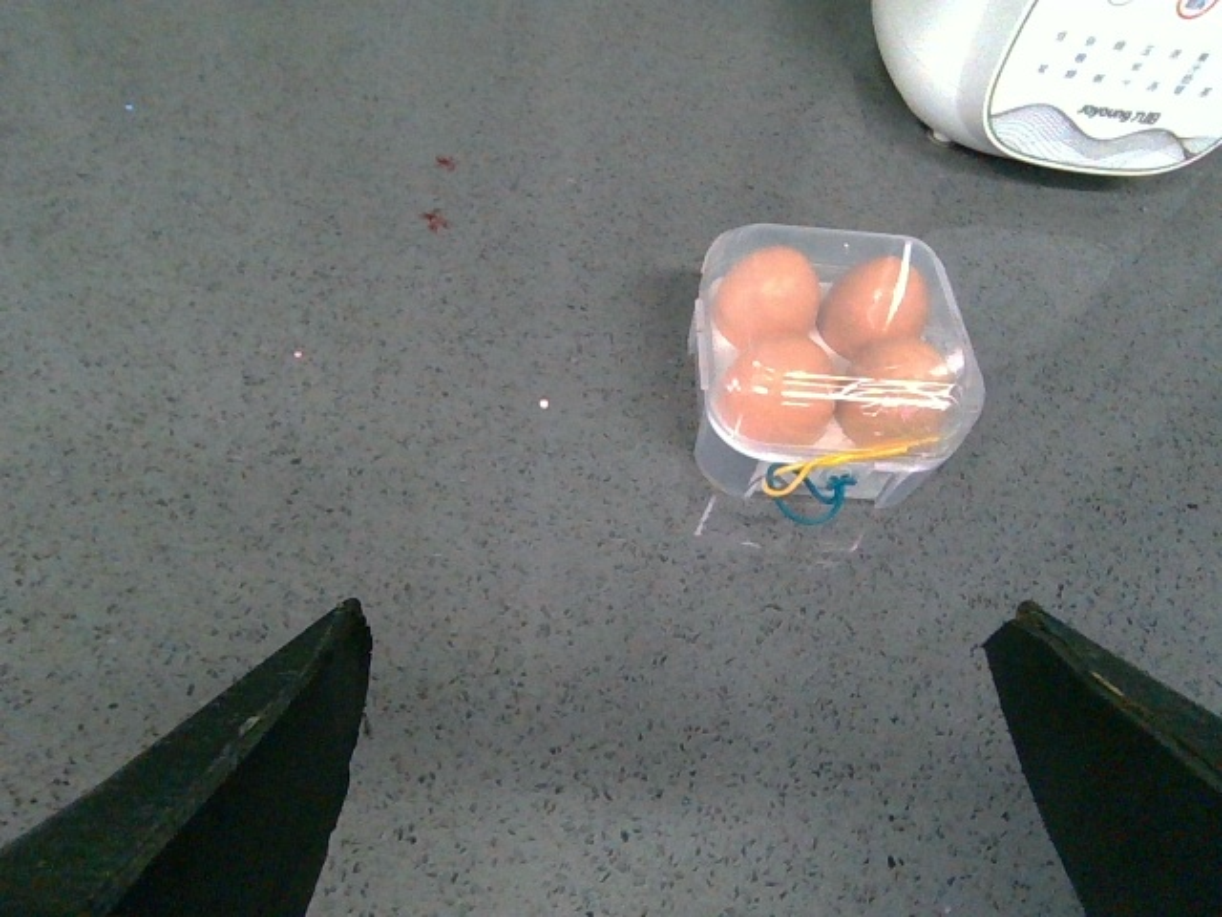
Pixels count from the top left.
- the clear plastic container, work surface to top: 6.3 cm
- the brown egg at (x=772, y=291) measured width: 4.2 cm
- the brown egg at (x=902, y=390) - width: 3.7 cm
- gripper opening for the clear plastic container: 10.2 cm
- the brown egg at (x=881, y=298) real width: 4.2 cm
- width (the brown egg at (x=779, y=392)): 3.9 cm
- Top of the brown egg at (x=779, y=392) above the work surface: 5.7 cm
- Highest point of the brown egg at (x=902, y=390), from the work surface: 5.8 cm
